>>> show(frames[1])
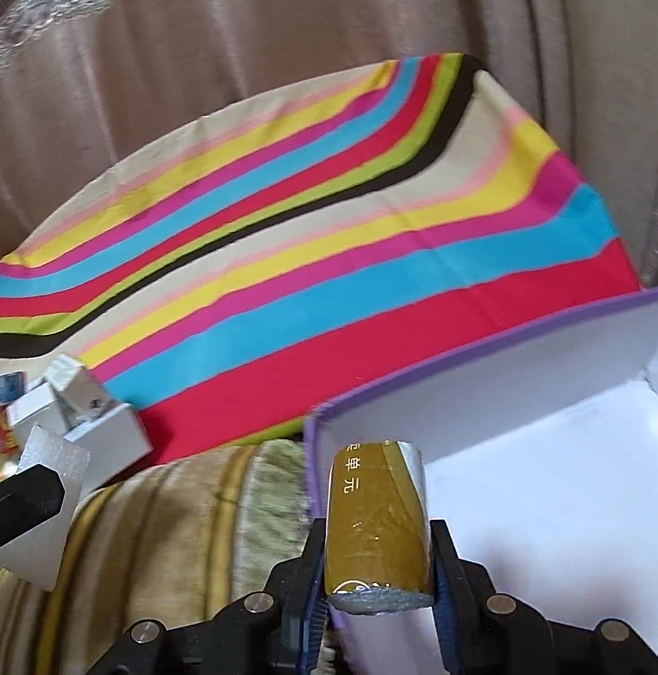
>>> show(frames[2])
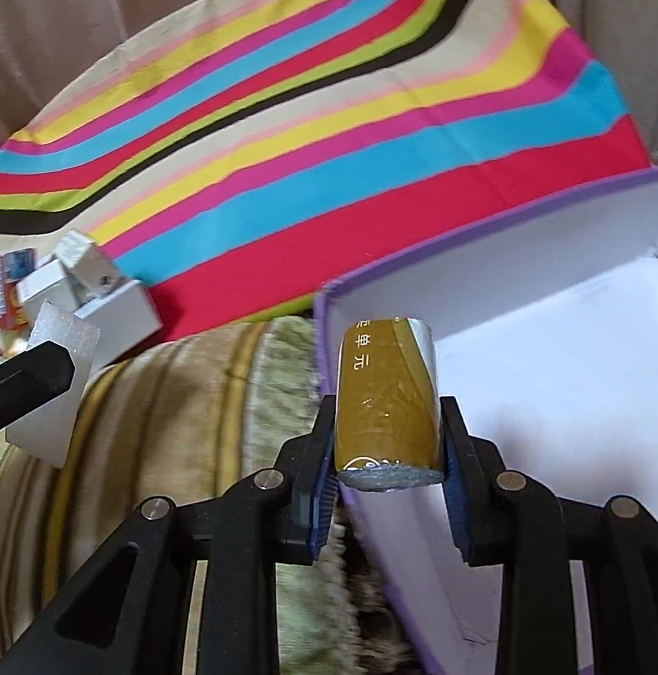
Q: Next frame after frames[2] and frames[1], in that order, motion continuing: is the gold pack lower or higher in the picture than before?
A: lower
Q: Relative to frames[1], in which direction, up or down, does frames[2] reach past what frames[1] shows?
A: down
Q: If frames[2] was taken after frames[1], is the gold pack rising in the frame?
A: yes
